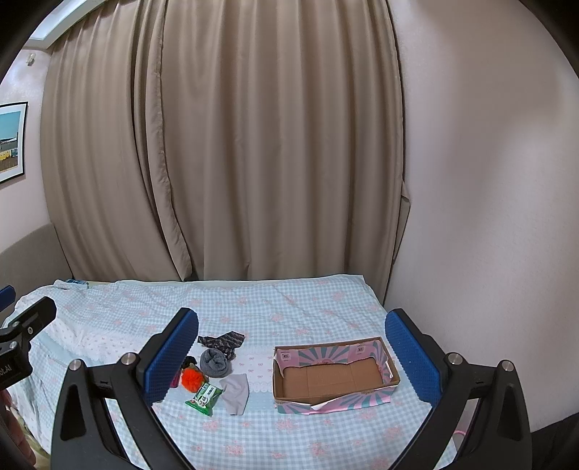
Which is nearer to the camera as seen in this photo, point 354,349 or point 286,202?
point 354,349

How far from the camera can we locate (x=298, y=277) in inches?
42.77

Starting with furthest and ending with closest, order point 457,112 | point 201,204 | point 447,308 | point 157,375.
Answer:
point 201,204 > point 447,308 > point 457,112 > point 157,375

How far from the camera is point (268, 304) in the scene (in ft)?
2.79

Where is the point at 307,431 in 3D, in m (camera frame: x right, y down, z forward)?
(0.040, 0.462, 0.401)

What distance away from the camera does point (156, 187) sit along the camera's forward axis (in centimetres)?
79.1

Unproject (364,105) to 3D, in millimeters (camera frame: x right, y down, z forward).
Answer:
(303, -575, 747)

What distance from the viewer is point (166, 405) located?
0.43 meters

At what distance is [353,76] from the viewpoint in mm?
682

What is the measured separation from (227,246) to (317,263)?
1.451 ft

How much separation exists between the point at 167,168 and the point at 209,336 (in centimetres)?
70.2

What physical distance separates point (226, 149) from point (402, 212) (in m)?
0.80

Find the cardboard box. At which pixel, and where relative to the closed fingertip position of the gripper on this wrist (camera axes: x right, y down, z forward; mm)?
(393, 371), offset (261, 287, 327)

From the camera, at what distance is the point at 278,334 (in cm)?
72.2

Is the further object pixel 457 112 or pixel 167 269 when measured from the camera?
pixel 167 269

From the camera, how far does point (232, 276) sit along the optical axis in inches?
41.99

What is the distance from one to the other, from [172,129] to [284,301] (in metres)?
0.86

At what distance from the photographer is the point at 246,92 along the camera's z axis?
69.2cm
